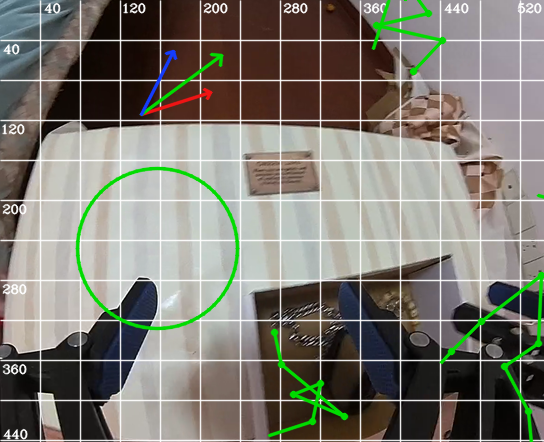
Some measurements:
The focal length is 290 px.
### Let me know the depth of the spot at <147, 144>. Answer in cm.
28.1

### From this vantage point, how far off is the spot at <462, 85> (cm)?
72.1

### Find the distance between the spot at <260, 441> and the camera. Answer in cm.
14.3

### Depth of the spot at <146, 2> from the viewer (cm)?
110.2

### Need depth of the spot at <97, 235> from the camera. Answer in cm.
23.7

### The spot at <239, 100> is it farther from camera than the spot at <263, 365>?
yes

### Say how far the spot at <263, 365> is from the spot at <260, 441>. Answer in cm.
8.1

